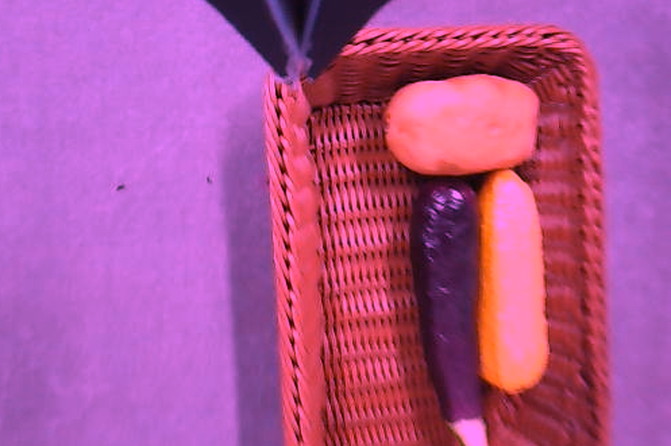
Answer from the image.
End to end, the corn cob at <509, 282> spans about 12.9 cm.
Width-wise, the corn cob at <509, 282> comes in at 3.7 cm.
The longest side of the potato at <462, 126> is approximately 8.2 cm.
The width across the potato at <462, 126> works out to 5.4 cm.
